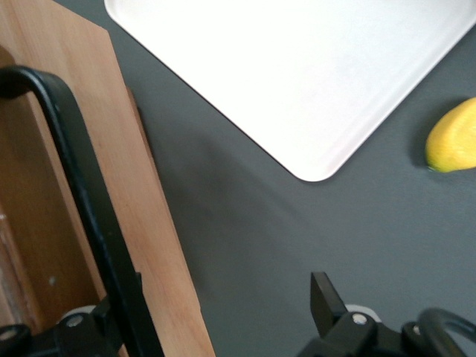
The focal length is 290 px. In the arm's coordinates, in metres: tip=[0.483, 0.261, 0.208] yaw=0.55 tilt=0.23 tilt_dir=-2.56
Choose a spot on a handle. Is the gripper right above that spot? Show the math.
Handle: pixel (18, 79)
Spot straight below the gripper: (275, 196)
Error right in the picture ≈ -0.061 m
Error up in the picture ≈ 0.097 m
Picture right, in the arm's axes = (cos(yaw), sin(yaw)) = (cos(0.55), sin(0.55)) = (0.853, 0.523)
Picture up, in the arm's axes = (-sin(yaw), cos(yaw)) = (-0.523, 0.853)
Move = error right · picture right + error up · picture up = -0.061 · (0.853, 0.523) + 0.097 · (-0.523, 0.853) = (-0.103, 0.051) m
Goal = tip + move = (0.483, 0.261) + (-0.103, 0.051) = (0.380, 0.312) m
Distance to move = √((-0.103)² + 0.051²) = 0.115 m
Lined up (within 0.02 m)? 0.115 ≥ 0.02, so no
